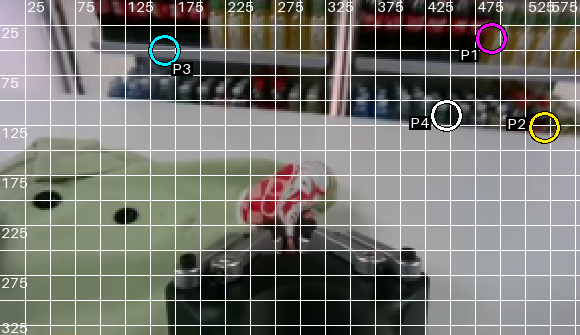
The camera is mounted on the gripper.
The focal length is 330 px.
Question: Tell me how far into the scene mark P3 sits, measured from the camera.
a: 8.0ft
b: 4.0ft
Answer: b

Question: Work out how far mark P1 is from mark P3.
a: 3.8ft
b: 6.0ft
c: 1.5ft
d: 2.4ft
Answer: a

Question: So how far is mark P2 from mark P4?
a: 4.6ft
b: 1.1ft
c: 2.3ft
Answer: b

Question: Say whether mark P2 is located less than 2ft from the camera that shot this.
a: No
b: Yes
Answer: a

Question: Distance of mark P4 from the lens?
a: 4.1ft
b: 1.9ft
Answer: a

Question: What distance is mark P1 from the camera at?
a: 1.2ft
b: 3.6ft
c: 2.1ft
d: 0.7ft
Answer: b

